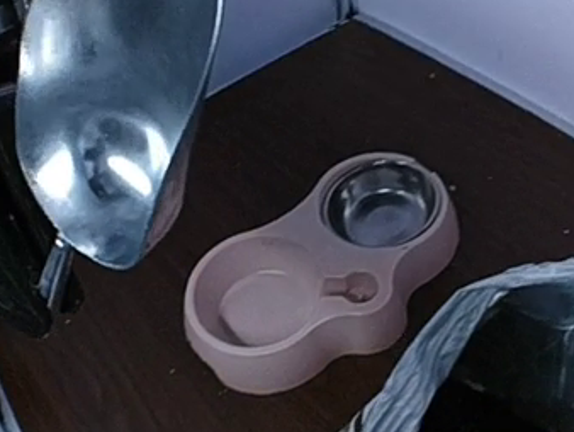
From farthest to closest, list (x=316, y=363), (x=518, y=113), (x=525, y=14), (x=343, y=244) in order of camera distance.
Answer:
(x=518, y=113)
(x=525, y=14)
(x=343, y=244)
(x=316, y=363)

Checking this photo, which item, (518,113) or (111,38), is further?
(518,113)

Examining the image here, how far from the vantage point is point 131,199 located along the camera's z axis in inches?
6.30

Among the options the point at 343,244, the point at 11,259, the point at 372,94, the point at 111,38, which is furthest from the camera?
the point at 372,94

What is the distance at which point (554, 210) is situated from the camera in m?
0.588

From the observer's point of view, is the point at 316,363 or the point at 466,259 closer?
the point at 316,363

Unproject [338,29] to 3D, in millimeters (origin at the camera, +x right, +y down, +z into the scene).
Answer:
(80, -297, 887)

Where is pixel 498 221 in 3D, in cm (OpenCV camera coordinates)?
(22.6, 0.7, 59.0)

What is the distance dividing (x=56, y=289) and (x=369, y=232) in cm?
42.9

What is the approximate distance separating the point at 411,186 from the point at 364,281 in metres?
0.134

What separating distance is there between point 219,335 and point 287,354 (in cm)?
7.6

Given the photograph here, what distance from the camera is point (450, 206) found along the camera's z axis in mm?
560

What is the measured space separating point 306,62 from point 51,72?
0.723m

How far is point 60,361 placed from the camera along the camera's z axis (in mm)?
562

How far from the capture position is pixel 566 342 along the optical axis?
0.799 feet

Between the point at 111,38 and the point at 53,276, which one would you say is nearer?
the point at 111,38

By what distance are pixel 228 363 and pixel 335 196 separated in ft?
0.678

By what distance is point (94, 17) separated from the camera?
133 mm

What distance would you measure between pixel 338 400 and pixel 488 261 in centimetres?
21.0

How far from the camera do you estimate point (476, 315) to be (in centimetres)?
19.5

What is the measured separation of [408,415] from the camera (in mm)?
182

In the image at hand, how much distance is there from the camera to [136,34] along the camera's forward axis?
132mm

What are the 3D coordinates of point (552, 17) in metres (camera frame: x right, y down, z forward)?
(0.318, -0.240, 0.616)
